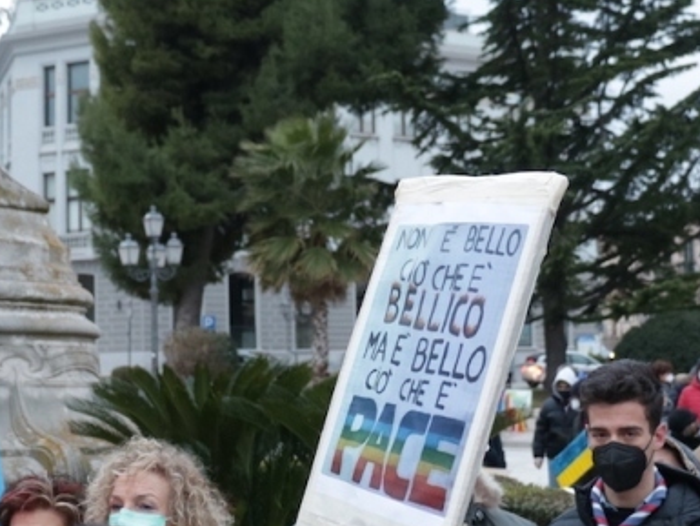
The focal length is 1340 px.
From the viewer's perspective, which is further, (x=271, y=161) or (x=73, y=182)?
(x=73, y=182)

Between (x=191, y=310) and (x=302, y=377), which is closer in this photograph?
(x=302, y=377)

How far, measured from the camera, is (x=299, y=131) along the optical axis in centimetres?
2999

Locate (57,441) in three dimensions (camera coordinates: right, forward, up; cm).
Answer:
(-182, 834, -111)

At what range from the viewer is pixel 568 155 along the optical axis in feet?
112

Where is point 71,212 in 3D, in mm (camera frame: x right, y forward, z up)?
(-11141, 54308, 2018)

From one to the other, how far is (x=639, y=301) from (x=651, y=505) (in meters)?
30.4

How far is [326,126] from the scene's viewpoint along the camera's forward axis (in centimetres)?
3010

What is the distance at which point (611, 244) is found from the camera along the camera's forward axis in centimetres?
3477

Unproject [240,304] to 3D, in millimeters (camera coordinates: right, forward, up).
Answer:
(-4457, 54941, -1722)

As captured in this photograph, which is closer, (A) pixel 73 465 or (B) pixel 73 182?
(A) pixel 73 465

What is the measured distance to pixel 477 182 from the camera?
2820mm

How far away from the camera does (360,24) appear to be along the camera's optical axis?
127ft

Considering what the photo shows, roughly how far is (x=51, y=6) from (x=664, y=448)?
171ft

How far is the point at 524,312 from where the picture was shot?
8.62 feet

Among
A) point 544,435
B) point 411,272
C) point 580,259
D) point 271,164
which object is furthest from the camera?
point 580,259

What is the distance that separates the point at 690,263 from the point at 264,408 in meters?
32.8

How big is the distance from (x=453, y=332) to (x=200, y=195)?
3521 cm

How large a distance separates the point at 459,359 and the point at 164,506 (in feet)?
4.21

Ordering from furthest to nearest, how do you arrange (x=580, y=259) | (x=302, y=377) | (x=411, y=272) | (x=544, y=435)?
1. (x=580, y=259)
2. (x=544, y=435)
3. (x=302, y=377)
4. (x=411, y=272)

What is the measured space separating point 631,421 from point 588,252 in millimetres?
35681

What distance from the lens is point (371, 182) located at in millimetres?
33522

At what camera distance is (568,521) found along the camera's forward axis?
15.9ft
